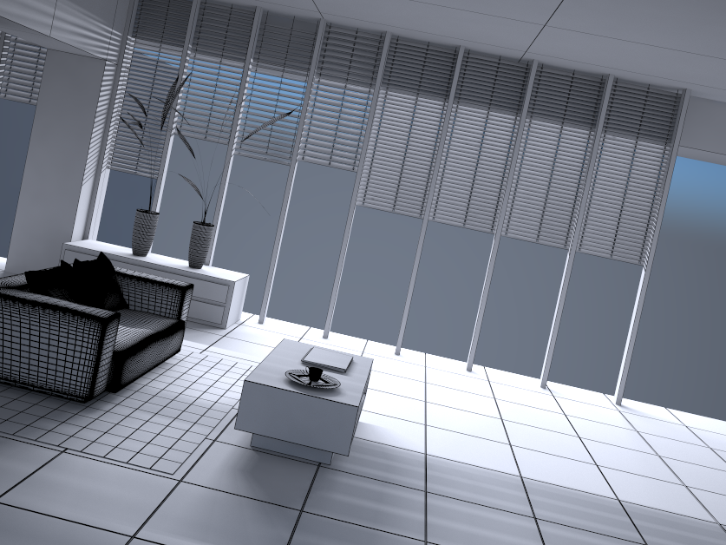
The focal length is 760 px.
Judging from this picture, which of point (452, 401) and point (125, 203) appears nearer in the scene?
point (452, 401)

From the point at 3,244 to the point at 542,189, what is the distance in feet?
37.9

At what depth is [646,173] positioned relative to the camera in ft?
24.0

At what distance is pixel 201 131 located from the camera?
24.9ft

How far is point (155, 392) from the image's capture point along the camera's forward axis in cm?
495

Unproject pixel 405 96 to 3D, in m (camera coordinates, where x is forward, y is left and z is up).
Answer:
(7.40, -0.42, 1.73)

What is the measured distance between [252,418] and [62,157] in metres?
4.28

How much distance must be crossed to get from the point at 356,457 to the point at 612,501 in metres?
1.60

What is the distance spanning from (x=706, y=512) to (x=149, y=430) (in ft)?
11.3

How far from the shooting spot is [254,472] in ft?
13.4

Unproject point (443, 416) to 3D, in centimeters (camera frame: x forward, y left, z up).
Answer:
(580, -60, -106)

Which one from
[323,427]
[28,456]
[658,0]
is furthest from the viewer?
[658,0]

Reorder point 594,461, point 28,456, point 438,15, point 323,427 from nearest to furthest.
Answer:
point 28,456, point 323,427, point 594,461, point 438,15

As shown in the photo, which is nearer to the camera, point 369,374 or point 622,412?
point 369,374

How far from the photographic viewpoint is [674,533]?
177 inches

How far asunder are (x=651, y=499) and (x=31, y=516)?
3672mm

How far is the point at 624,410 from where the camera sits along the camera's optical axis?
727cm

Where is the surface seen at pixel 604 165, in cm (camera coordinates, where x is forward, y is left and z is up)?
(733, -232, 103)

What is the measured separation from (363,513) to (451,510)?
0.54 meters

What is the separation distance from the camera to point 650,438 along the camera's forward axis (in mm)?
6453

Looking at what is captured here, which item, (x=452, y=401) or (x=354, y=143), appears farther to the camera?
(x=354, y=143)

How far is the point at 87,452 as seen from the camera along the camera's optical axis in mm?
3862

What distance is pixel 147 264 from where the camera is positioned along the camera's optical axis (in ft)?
23.2
